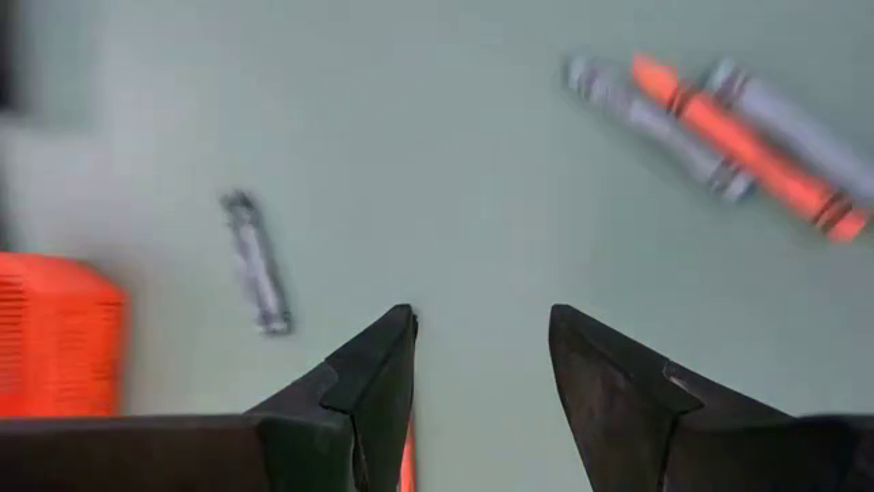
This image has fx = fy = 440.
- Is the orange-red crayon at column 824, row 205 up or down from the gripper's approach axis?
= up
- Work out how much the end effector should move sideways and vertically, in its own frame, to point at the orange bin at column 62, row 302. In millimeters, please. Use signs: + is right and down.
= (-279, 84)
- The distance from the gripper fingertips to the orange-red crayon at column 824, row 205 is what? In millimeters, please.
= 124
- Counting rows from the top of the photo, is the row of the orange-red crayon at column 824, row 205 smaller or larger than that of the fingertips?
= smaller
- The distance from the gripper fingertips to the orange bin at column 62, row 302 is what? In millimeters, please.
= 343
